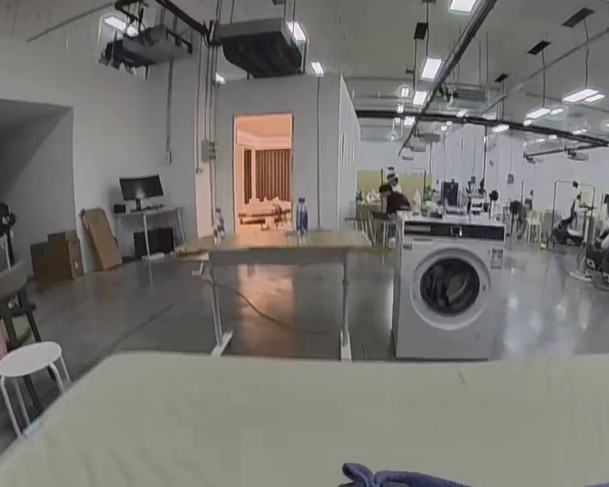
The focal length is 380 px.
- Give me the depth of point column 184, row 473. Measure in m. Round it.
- about 0.53 metres
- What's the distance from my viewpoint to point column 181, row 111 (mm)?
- about 6473 millimetres
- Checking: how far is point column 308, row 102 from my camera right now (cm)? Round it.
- about 683 centimetres
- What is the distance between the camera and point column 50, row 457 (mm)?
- about 547 millimetres
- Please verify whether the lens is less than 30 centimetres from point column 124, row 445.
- no
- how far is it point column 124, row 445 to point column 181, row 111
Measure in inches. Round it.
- about 265 inches
